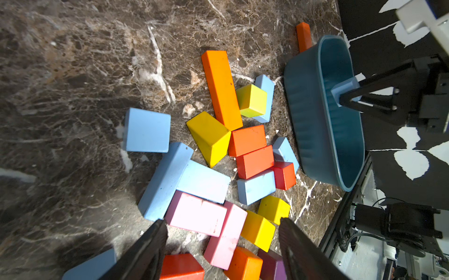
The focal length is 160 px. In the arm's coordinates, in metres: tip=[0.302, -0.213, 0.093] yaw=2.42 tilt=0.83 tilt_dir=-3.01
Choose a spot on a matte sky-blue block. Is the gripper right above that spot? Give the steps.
Matte sky-blue block: pixel (147, 124)
Where the gripper would land: (180, 201)
Gap right in the image ≈ -0.035 m
Gap up in the image ≈ 0.060 m
Image right, in the arm's axes = (cos(yaw), sin(yaw)) = (cos(2.42), sin(2.42)) = (-0.751, 0.661)
Image up, in the arm's axes = (-sin(yaw), cos(yaw)) = (-0.661, -0.751)
Move = gap right * image right + gap up * image up = -0.035 * (-0.751, 0.661) + 0.060 * (-0.661, -0.751) = (-0.013, -0.068) m
Target = tip + move = (0.302, -0.213) + (-0.013, -0.068) = (0.289, -0.281) m
Distance to move = sqrt((-0.013)^2 + (-0.068)^2) = 0.069 m
Lined up (within 0.02 m)? 0.069 >= 0.02, so no
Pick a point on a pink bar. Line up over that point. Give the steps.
Pink bar: pixel (219, 253)
Where the gripper would land: (180, 201)
Gap right in the image ≈ 0.045 m
Gap up in the image ≈ -0.057 m
Image right, in the arm's axes = (cos(yaw), sin(yaw)) = (cos(2.42), sin(2.42)) = (-0.751, 0.661)
Image up, in the arm's axes = (-sin(yaw), cos(yaw)) = (-0.661, -0.751)
Move = gap right * image right + gap up * image up = 0.045 * (-0.751, 0.661) + (-0.057) * (-0.661, -0.751) = (0.004, 0.073) m
Target = tip + move = (0.302, -0.213) + (0.004, 0.073) = (0.306, -0.140) m
Distance to move = sqrt(0.004^2 + 0.073^2) = 0.073 m
Lined up before moving (within 0.02 m)? 0.073 >= 0.02, so no
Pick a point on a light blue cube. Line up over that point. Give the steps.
Light blue cube: pixel (255, 188)
Where the gripper would land: (180, 201)
Gap right in the image ≈ 0.101 m
Gap up in the image ≈ -0.001 m
Image right, in the arm's axes = (cos(yaw), sin(yaw)) = (cos(2.42), sin(2.42)) = (-0.751, 0.661)
Image up, in the arm's axes = (-sin(yaw), cos(yaw)) = (-0.661, -0.751)
Move = gap right * image right + gap up * image up = 0.101 * (-0.751, 0.661) + (-0.001) * (-0.661, -0.751) = (-0.075, 0.068) m
Target = tip + move = (0.302, -0.213) + (-0.075, 0.068) = (0.227, -0.145) m
Distance to move = sqrt((-0.075)^2 + 0.068^2) = 0.101 m
Lined up before moving (within 0.02 m)? 0.101 >= 0.02, so no
